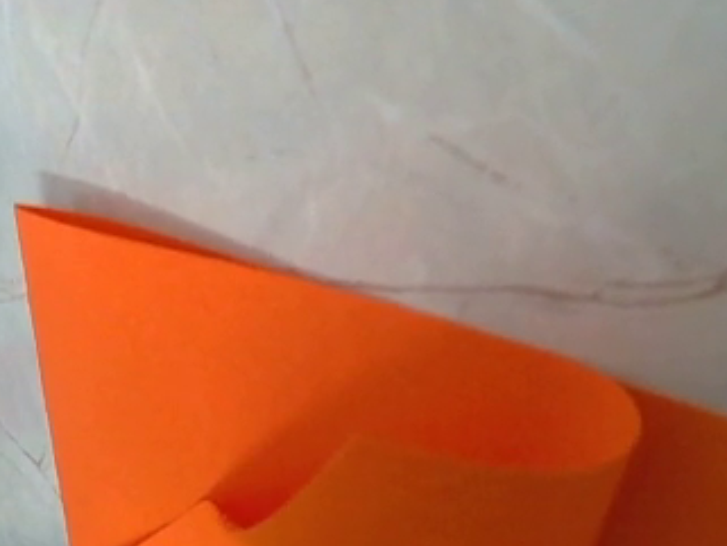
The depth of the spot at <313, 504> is 0.082 m.
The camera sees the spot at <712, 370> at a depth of 0.057 m.
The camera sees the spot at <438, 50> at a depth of 0.063 m.
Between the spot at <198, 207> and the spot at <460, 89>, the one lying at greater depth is the spot at <198, 207>.
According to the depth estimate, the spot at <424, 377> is 0.071 m from the camera.
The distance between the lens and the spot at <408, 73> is 0.065 m.
